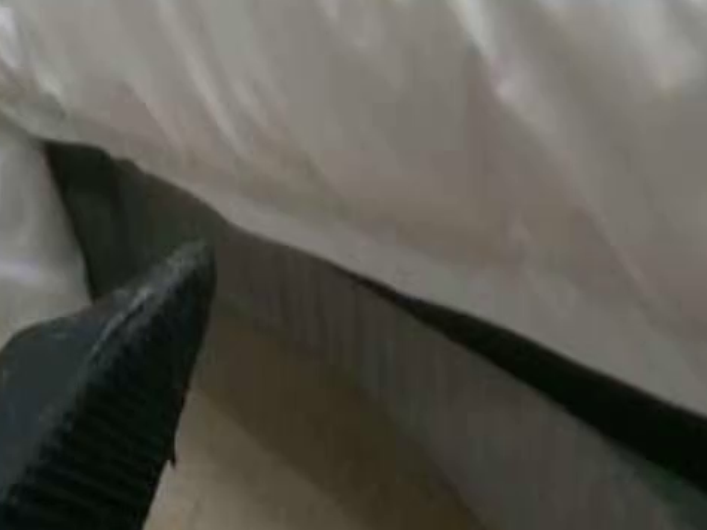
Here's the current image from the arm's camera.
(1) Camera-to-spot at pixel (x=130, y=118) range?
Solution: 65.4 cm
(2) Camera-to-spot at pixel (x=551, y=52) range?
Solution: 35.5 cm
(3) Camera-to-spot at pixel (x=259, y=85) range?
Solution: 51.8 cm
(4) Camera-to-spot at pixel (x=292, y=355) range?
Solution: 89.8 cm
